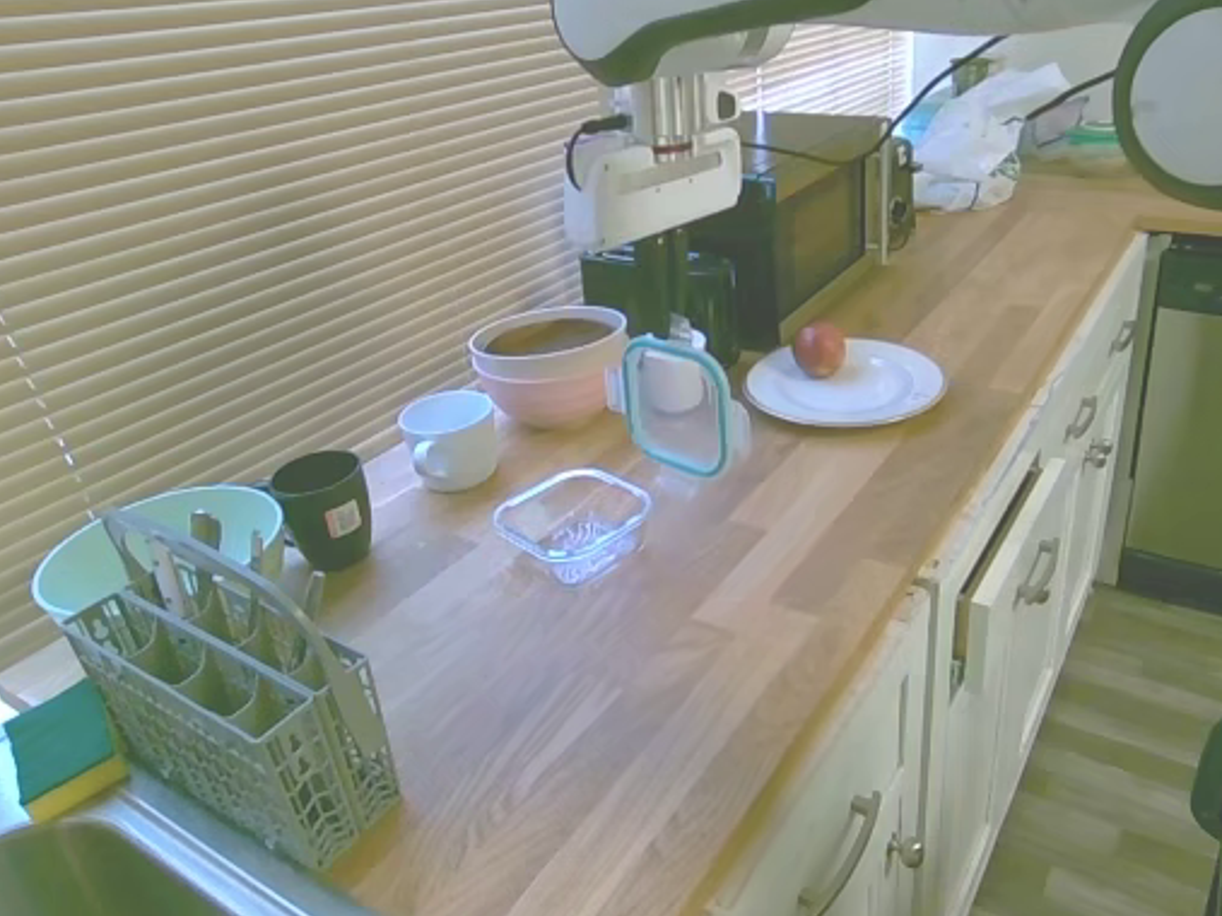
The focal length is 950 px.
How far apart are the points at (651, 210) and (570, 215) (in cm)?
7.3
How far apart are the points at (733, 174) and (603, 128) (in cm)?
16.3
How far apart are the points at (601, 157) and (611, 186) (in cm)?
2.4
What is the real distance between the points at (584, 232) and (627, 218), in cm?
4.0
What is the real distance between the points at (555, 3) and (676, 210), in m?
0.22
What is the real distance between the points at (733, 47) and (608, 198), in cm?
15.1
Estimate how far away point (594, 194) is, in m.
0.72
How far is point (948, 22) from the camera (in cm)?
51.9
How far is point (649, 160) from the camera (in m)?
0.77
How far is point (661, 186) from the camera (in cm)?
78.3
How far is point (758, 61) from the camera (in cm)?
69.5
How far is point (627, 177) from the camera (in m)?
0.75
